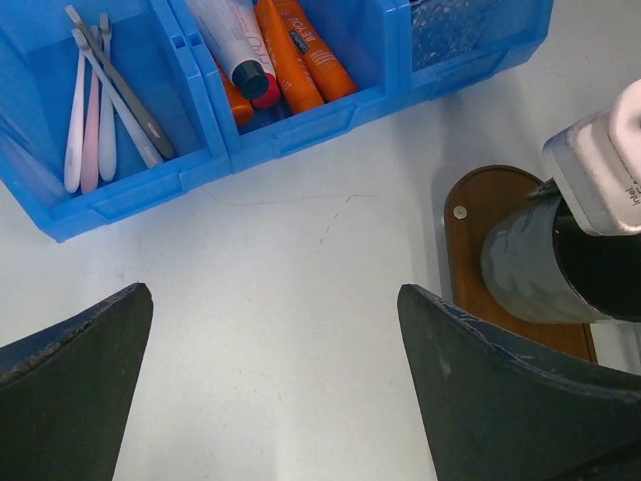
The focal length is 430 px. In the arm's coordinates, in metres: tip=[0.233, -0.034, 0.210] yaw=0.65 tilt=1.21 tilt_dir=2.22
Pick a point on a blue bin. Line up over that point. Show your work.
Blue bin: at (16, 47)
Spot straight below the gripper: (275, 351)
Gap right in the picture: about -0.250 m
Gap up in the picture: about 0.282 m
Picture right, in the arm's axes = (cos(yaw), sin(yaw)) = (cos(0.65), sin(0.65)) = (0.796, 0.605)
Picture up, in the arm's axes = (-sin(yaw), cos(yaw)) = (-0.605, 0.796)
Move = gap right * picture right + gap up * picture up = -0.250 * (0.796, 0.605) + 0.282 * (-0.605, 0.796) = (-0.370, 0.073) m
Target = tip + move = (0.233, -0.034) + (-0.370, 0.073) = (-0.137, 0.039) m
Distance to move = sqrt((-0.370)^2 + 0.073^2) = 0.377 m
Lined up already (within 0.02 m)? 0.377 >= 0.02, so no
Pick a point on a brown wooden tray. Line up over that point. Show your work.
Brown wooden tray: at (491, 192)
Spot straight below the gripper: (275, 351)
Gap right in the picture: about 0.184 m
Gap up in the picture: about 0.128 m
Picture right, in the arm's axes = (cos(yaw), sin(yaw)) = (cos(0.65), sin(0.65)) = (0.796, 0.605)
Picture up, in the arm's axes = (-sin(yaw), cos(yaw)) = (-0.605, 0.796)
Move = gap right * picture right + gap up * picture up = 0.184 * (0.796, 0.605) + 0.128 * (-0.605, 0.796) = (0.069, 0.213) m
Target = tip + move = (0.233, -0.034) + (0.069, 0.213) = (0.302, 0.179) m
Distance to move = sqrt(0.069^2 + 0.213^2) = 0.224 m
Lined up already (within 0.02 m)? 0.224 >= 0.02, so no
